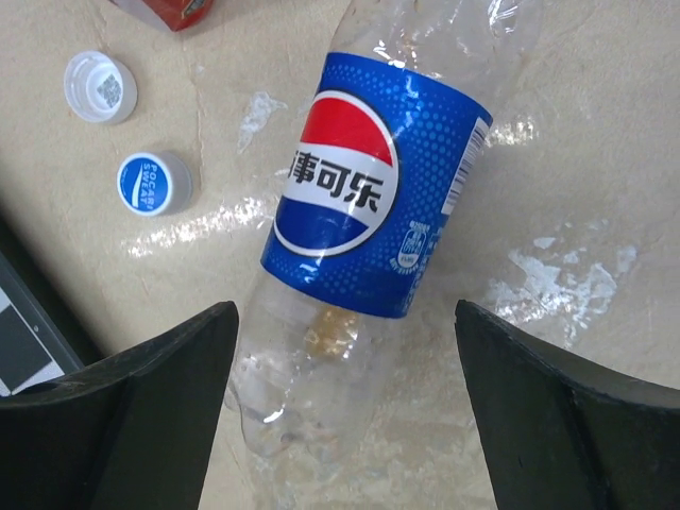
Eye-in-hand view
Q: Looking at this frame, should the TCP go left to align with the white cap seen at (100, 87)? Return JSON.
A: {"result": true}
Q: How far in front of the tool tip does the white cap seen at (100, 87) sit along the tool axis, ignoring sideways offset in cm? Return JSON.
A: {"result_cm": 10.3}
Q: Determine whether the gripper is lined up with the Pepsi bottle seen at (419, 71) to a tolerance of 4 cm. Return JSON.
A: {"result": false}
